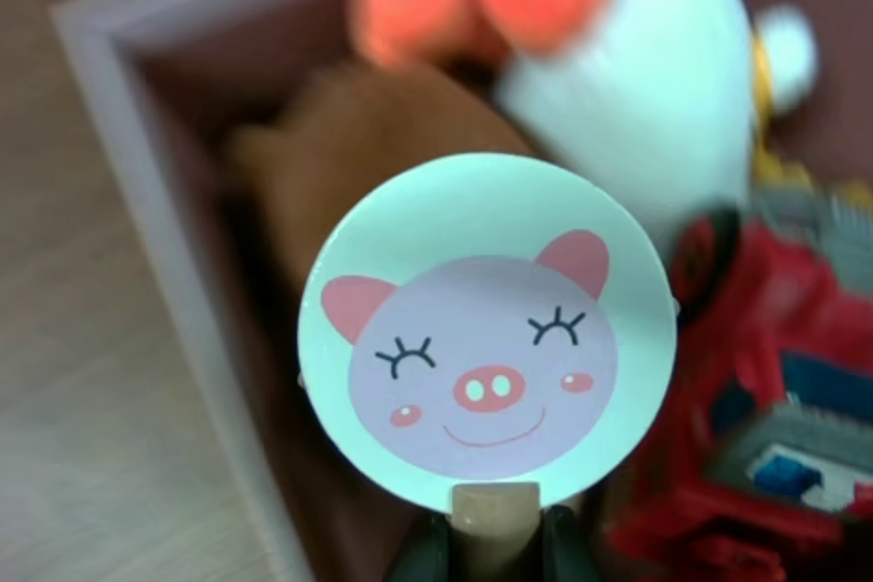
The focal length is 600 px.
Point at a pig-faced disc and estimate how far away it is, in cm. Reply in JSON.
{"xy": [486, 351], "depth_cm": 8.3}
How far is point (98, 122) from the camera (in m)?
0.218
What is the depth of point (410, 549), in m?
0.077
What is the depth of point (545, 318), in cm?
8.3
